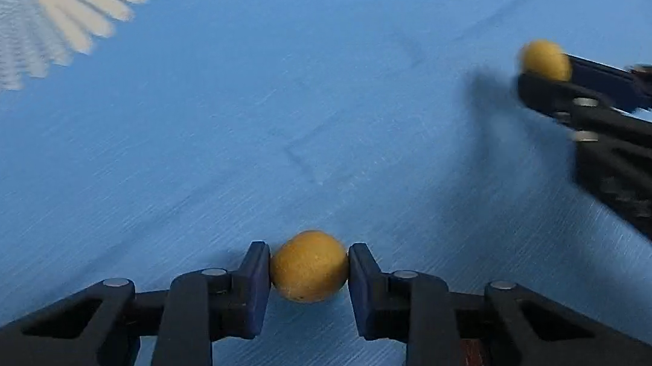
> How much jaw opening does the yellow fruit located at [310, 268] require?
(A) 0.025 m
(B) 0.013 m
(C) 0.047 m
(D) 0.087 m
(A)
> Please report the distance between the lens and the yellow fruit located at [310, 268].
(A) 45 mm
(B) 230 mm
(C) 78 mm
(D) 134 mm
(D)
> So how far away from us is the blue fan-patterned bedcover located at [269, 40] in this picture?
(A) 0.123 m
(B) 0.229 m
(B)
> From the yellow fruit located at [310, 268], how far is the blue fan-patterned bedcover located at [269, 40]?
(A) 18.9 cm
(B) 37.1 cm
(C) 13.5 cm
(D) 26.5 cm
(C)
